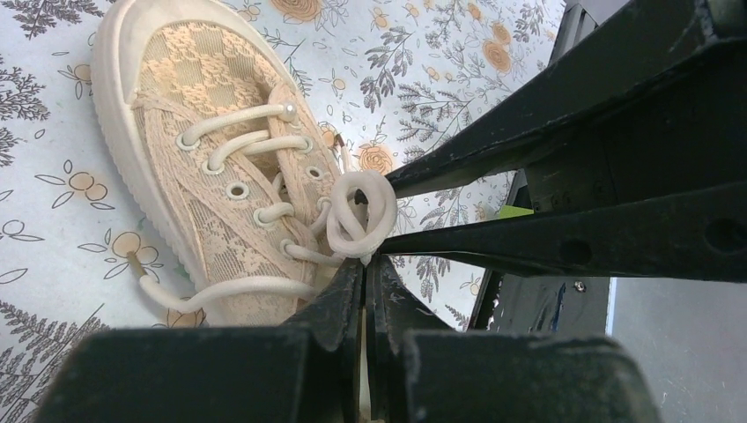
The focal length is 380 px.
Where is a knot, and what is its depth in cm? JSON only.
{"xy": [353, 240], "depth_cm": 12.8}
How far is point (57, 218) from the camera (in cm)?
16.9
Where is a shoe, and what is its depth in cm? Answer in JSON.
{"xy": [224, 160], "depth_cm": 15.6}
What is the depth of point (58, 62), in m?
0.190
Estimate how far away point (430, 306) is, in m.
0.252
